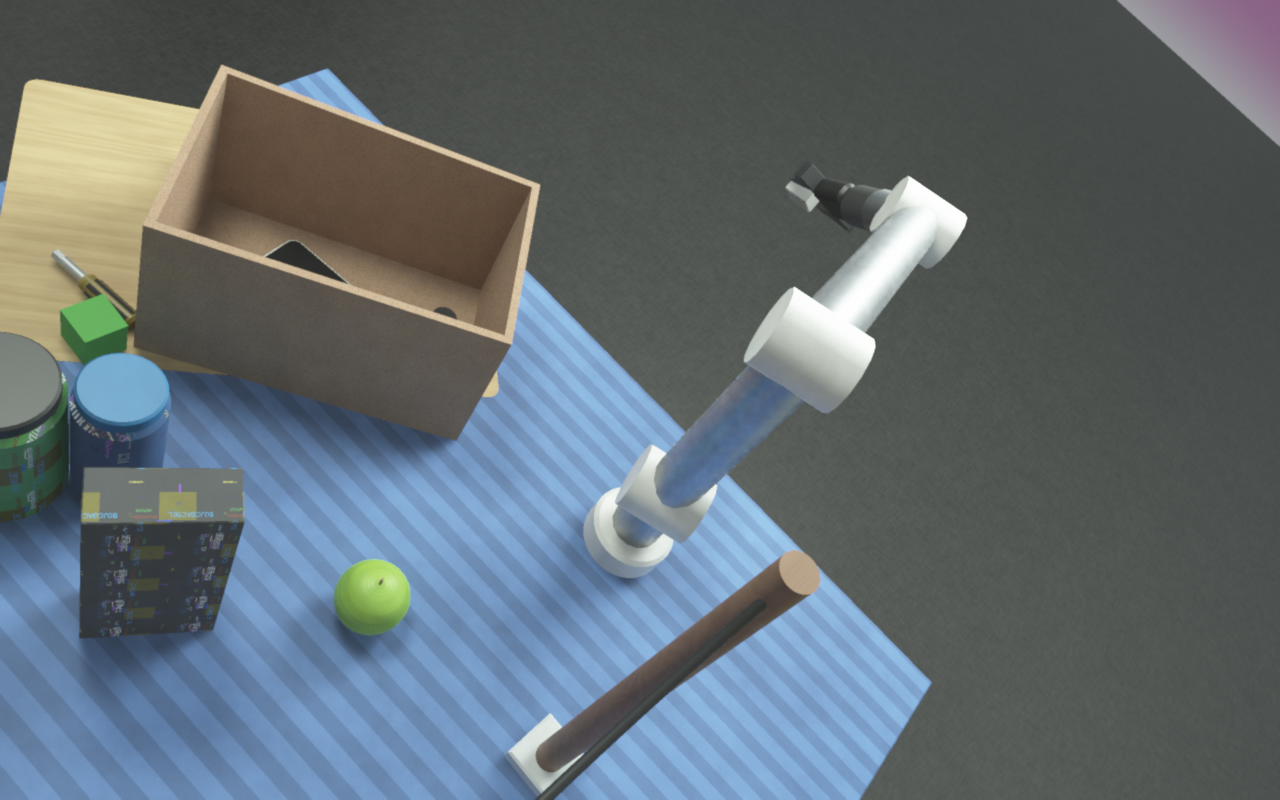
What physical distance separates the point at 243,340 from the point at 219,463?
0.109m

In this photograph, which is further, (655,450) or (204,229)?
(204,229)

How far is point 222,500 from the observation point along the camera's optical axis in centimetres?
67.5

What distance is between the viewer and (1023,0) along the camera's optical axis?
4.079 m

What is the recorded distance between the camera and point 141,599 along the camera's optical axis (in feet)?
2.445

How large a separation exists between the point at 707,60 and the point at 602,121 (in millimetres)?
515

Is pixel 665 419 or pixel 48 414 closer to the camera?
pixel 48 414

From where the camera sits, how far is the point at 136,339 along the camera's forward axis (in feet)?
3.001

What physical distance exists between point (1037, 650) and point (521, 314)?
5.424 ft

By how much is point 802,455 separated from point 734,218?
68.1cm

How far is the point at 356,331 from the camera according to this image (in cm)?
88.5

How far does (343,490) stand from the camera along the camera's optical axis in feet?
3.075

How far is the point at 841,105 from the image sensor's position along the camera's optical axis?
3.113m

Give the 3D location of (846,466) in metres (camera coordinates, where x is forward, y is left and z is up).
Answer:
(2.328, -0.464, -0.150)

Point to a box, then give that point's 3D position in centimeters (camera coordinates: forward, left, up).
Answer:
(156, 548), at (68.0, 31.7, -9.8)

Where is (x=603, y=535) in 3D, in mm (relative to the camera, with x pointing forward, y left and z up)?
(986, 35, -129)

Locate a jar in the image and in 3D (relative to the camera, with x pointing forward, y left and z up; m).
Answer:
(118, 415), at (0.738, 0.372, -0.011)

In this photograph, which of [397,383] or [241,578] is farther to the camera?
[397,383]

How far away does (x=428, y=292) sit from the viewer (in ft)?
3.580
